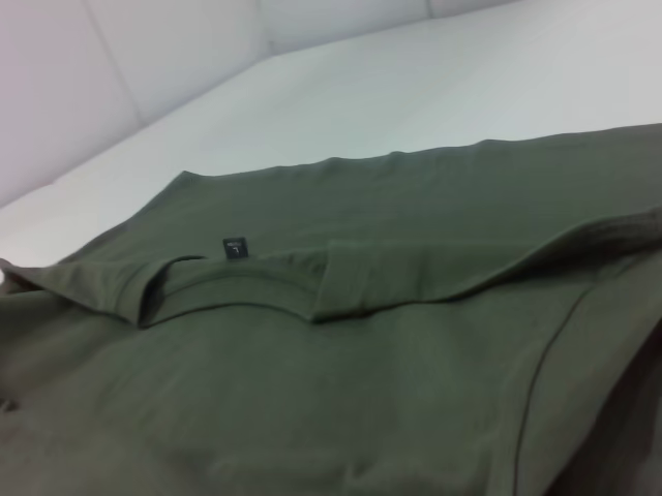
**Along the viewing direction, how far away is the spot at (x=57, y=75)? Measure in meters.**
Roughly 1.000 m from the viewpoint.

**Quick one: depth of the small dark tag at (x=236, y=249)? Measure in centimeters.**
Estimated at 47.1 cm.

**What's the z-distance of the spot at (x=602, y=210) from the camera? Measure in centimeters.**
Maybe 38.8 cm.

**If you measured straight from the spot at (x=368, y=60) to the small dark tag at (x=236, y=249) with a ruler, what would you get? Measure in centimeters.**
It comes to 64.1 cm.

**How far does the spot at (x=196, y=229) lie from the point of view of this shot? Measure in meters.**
About 0.571 m.

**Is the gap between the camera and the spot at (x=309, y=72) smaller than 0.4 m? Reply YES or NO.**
NO

